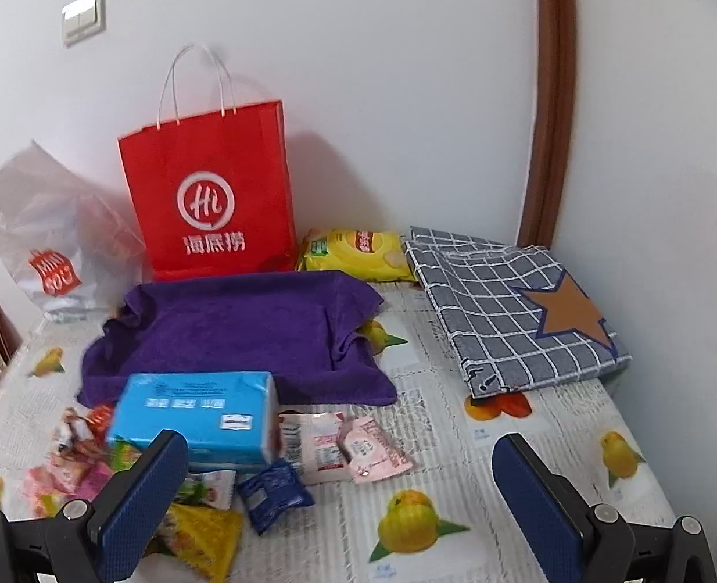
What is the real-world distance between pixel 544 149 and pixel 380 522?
0.640m

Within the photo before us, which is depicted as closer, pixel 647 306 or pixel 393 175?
pixel 647 306

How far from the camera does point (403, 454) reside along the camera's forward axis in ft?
1.011

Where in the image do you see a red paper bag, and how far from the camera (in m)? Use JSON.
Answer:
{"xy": [212, 197], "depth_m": 0.446}

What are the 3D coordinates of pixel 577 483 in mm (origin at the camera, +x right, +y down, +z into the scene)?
(220, 180, 265)

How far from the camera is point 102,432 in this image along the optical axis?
11.02 inches

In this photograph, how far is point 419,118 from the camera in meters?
0.552

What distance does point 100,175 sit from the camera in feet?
1.625

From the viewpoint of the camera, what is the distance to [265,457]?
265 millimetres

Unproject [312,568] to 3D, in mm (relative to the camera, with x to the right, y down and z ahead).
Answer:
(-34, 212, 214)

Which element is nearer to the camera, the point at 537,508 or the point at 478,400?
the point at 537,508

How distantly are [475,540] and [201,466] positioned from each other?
250 mm

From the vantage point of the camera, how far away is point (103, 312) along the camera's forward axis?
48.6cm

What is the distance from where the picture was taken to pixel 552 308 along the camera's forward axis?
47.4 centimetres

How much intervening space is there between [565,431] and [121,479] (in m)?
0.397

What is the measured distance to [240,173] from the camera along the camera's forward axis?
1.415 ft

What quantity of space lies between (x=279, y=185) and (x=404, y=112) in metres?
0.260

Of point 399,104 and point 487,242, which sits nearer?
point 399,104
